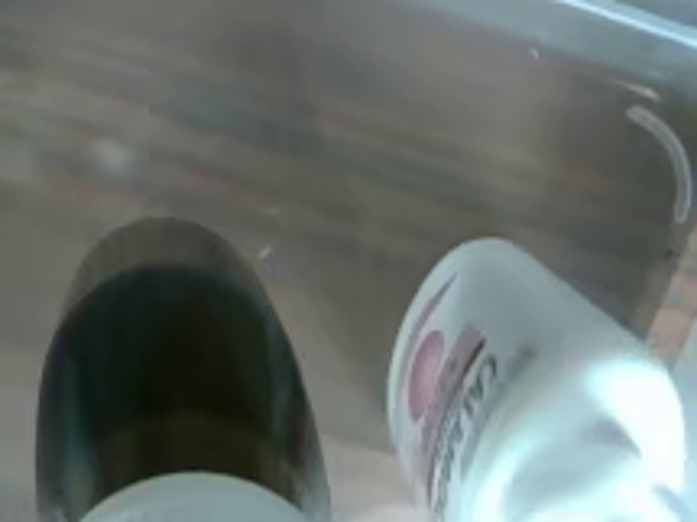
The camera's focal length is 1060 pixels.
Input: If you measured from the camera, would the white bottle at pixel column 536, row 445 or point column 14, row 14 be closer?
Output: The white bottle at pixel column 536, row 445.
